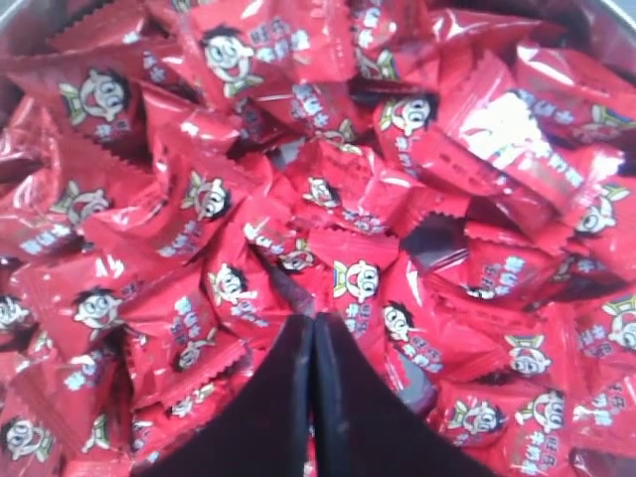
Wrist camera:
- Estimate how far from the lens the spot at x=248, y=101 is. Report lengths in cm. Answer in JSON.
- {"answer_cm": 13}
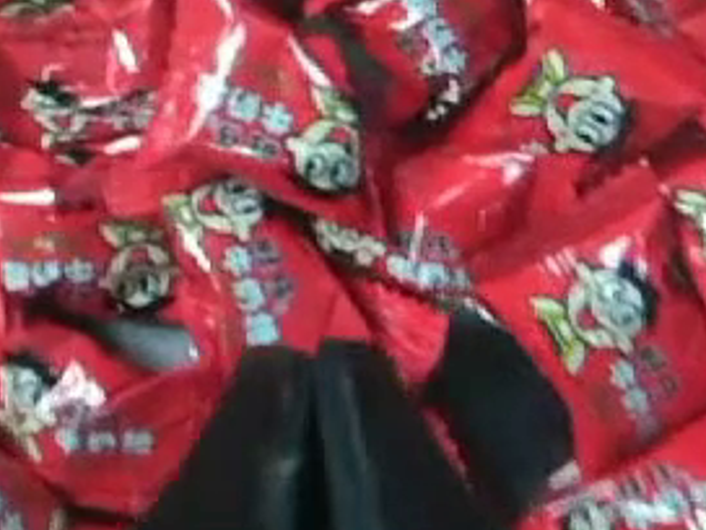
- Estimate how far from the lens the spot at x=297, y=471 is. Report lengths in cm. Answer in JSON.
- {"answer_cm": 9}
